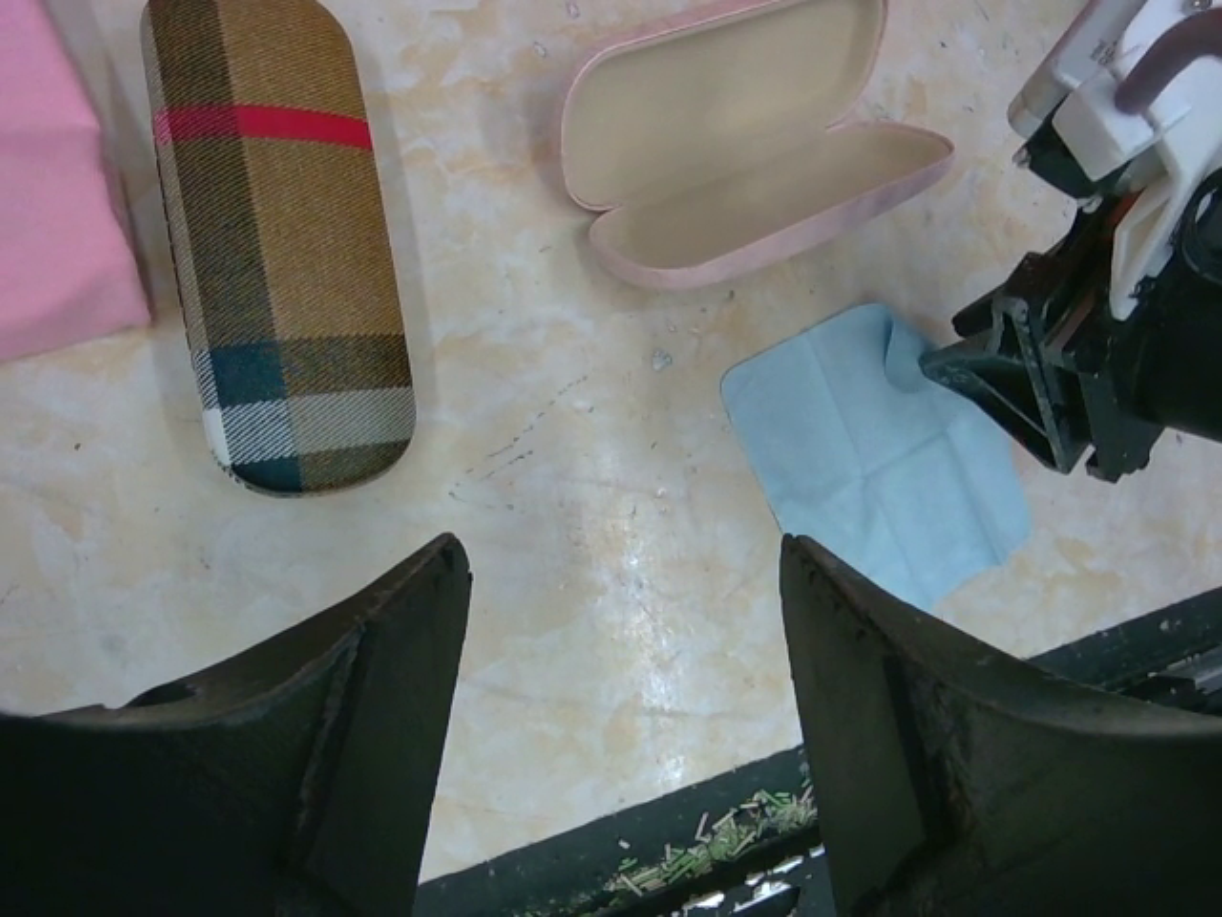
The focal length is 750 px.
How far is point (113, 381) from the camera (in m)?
0.227
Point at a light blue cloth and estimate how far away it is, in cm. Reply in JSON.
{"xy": [875, 463], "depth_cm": 33.1}
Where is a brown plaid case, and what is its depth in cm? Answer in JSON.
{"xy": [264, 144], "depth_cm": 21.3}
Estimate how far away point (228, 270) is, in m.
0.207
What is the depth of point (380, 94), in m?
0.265
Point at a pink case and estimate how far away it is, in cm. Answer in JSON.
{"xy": [711, 144], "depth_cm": 30.6}
